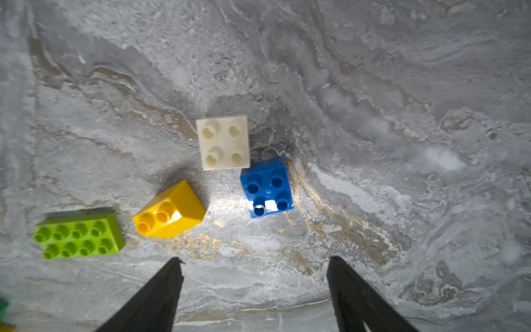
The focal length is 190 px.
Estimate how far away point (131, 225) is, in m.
0.162
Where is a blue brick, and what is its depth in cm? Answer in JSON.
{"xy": [267, 187], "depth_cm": 12.6}
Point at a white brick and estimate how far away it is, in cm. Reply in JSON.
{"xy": [223, 142], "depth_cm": 11.8}
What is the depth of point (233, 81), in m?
0.127
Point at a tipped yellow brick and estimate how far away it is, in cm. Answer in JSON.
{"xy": [169, 212], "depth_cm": 12.3}
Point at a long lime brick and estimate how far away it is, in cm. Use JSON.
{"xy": [79, 233], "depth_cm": 15.4}
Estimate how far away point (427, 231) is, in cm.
15.7
